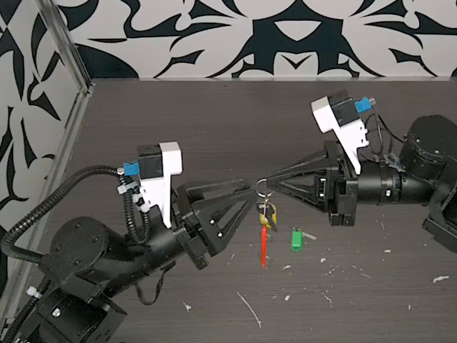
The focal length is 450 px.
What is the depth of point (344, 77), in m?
1.279
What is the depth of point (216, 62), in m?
1.233
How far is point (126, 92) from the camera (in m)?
1.231
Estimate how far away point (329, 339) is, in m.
0.812
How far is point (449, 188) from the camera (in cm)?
48.5
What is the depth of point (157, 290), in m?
0.563
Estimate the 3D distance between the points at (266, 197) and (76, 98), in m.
0.914
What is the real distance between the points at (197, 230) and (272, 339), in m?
0.420
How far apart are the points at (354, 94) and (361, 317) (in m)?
0.623
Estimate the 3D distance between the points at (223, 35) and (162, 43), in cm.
16.4
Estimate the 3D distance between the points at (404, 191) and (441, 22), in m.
0.766
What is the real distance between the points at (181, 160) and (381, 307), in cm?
55.2
